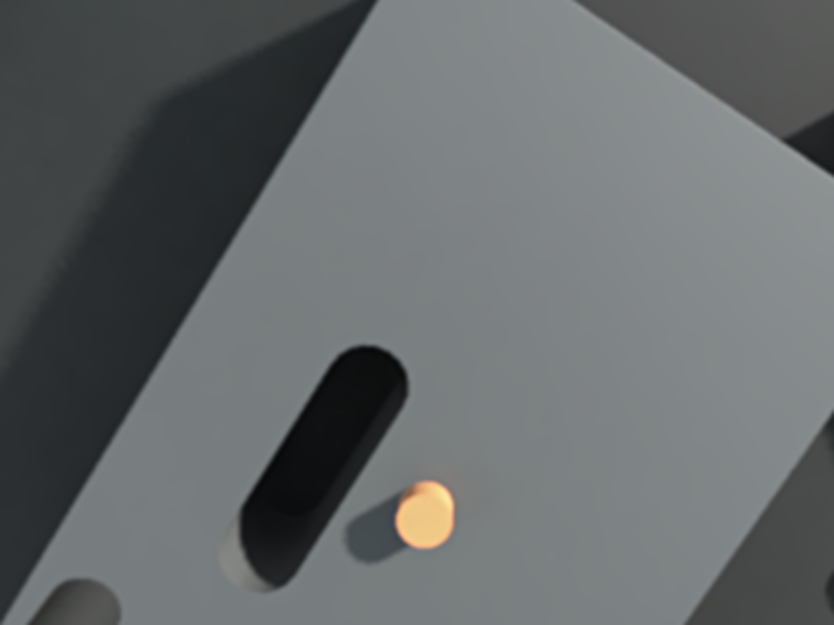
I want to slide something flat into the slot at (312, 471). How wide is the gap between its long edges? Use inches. 0.8in
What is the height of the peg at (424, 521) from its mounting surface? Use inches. 0.3in
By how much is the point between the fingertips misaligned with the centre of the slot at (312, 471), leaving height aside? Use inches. 1.5in
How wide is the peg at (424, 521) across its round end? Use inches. 0.5in
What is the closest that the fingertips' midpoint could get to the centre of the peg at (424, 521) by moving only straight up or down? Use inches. 1.0in
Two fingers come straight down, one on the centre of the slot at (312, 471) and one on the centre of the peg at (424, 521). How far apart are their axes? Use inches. 1.1in
